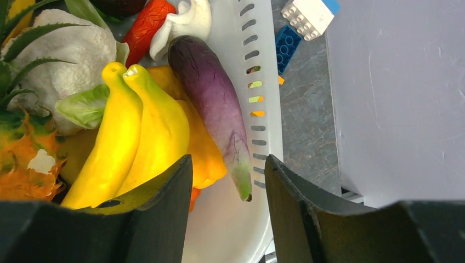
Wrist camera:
Would pushing the white cauliflower to the right, as seen from the camera, move it toward the yellow pepper at (210,170)? yes
If this image were rotated a full 360 degrees, on which side of the yellow pepper at (210,170) would the white cauliflower be, left or right? left
